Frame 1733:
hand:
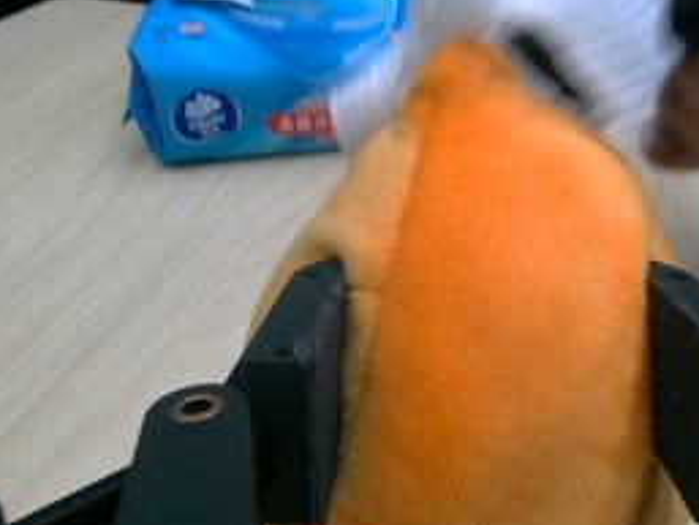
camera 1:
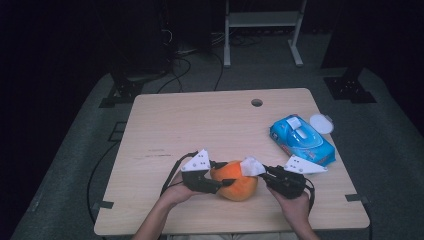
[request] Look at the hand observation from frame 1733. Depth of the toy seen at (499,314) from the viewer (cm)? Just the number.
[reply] 8.3
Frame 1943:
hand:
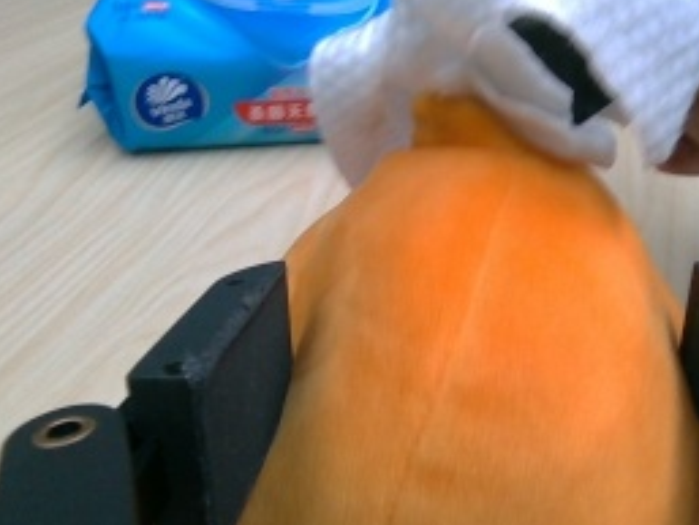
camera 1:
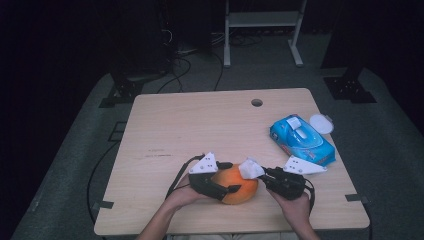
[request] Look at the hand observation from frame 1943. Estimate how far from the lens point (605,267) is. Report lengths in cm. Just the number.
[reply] 8.7
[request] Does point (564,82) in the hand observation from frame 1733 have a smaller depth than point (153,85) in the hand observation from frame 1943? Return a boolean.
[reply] True
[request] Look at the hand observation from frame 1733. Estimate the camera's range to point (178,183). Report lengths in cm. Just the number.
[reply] 34.3
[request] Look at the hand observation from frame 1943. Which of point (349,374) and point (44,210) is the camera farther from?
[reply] point (44,210)
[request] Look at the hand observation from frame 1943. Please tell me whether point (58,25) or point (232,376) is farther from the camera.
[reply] point (58,25)
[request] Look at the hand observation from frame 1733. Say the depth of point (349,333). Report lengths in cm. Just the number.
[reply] 9.3
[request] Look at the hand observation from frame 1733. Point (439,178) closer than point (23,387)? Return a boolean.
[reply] True
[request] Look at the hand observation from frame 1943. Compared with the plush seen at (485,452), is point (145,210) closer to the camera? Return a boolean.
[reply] False
